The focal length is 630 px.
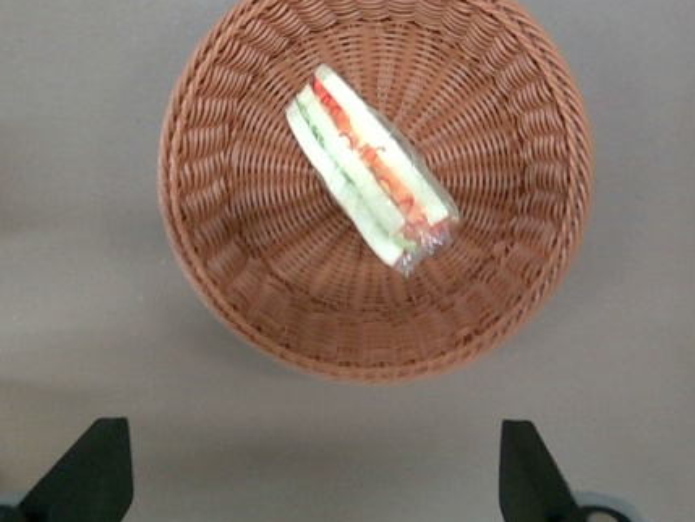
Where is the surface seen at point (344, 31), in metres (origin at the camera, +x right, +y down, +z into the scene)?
(-0.002, -0.162, 0.434)

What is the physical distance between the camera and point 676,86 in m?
0.451

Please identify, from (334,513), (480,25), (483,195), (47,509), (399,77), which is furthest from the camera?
(334,513)

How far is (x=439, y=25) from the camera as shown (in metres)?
0.426

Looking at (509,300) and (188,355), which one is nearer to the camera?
(509,300)

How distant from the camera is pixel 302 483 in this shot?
0.552 meters

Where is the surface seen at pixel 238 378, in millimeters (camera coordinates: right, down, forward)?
(-88, 96, 525)

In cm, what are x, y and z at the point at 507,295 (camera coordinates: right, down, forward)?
(11.7, 2.5, 45.6)

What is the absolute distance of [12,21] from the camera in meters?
0.449

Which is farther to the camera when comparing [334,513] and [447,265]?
[334,513]

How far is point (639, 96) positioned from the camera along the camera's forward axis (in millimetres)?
454

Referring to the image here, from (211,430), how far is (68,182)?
232mm

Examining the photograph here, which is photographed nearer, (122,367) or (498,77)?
(498,77)

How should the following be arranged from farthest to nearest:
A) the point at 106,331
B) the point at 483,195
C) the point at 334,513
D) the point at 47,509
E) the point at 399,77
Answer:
the point at 334,513 → the point at 106,331 → the point at 483,195 → the point at 399,77 → the point at 47,509

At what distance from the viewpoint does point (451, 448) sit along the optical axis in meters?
0.540

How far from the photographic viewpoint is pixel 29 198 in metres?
0.486

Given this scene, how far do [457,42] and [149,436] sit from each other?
40.2cm

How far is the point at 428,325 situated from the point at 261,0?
259mm

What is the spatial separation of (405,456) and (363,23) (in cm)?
35.3

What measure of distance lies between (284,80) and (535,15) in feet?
0.614

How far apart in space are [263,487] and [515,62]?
40.2 cm

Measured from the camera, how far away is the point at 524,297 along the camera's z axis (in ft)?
1.451

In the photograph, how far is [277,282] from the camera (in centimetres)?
49.0
